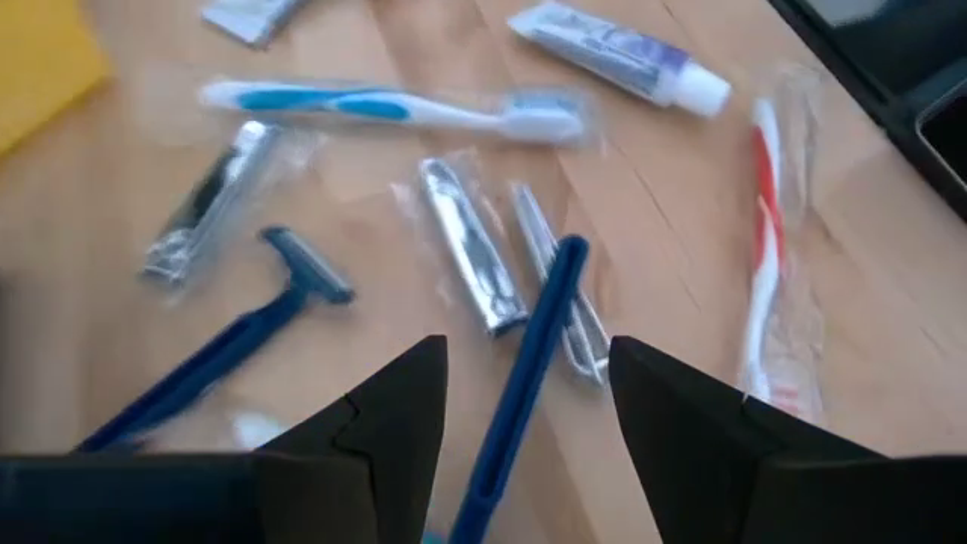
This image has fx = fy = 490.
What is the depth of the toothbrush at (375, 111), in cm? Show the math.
True span ≈ 15.5 cm
Endpoints: (214, 106), (583, 118)
Apparent span = sqrt((583 - 214)^2 + (118 - 106)^2) = 369 px
Distance from the camera = focal length * true span / apparent span = 490 * 15.5 / 369 = 20.6 cm
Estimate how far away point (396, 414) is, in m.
0.070
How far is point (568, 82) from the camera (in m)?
0.223
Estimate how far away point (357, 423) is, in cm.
6.7
